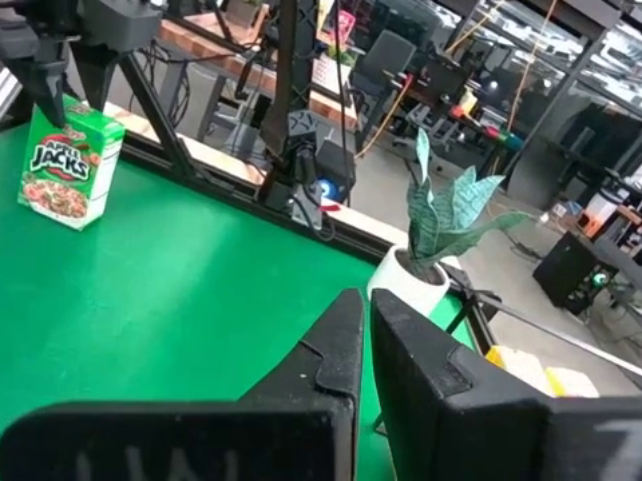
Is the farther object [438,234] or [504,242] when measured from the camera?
[504,242]

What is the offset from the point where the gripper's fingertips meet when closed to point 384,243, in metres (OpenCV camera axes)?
(0.101, -0.013, 0.677)

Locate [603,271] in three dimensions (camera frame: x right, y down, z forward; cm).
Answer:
(226.8, 25.2, 341.7)

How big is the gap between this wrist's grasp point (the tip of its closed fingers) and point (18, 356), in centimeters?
35.0

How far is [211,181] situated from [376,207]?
262.0cm

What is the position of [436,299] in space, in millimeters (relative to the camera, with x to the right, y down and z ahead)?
(165, 85, 619)

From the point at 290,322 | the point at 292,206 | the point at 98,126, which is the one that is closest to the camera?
the point at 98,126

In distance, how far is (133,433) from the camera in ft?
0.115

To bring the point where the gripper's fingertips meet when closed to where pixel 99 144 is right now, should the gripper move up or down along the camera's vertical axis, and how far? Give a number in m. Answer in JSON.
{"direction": "up", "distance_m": 0.116}

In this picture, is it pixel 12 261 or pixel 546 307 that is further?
pixel 546 307

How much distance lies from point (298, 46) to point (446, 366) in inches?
21.85

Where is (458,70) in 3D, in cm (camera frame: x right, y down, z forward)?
(137.7, -171.1, 433.4)

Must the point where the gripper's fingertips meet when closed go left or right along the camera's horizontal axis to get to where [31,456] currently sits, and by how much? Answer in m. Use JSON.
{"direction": "left", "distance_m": 0.037}

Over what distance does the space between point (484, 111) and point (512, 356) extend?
185.00 inches

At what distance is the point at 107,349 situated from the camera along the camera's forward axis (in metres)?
0.382

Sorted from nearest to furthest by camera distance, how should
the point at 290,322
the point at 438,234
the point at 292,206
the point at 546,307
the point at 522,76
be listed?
1. the point at 290,322
2. the point at 438,234
3. the point at 292,206
4. the point at 546,307
5. the point at 522,76

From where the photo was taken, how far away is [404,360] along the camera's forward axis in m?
0.073

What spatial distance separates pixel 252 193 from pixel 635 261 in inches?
150.59

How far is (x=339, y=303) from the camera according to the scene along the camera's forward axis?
0.095 m

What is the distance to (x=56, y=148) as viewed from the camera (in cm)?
45.5

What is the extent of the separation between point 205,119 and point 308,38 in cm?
213.4

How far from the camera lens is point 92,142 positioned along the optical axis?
449 mm

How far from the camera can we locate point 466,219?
587 mm

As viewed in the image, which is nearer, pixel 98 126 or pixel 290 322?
pixel 98 126

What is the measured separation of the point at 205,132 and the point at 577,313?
321.5cm

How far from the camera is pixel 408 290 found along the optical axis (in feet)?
1.979

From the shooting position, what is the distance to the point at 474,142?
4620mm
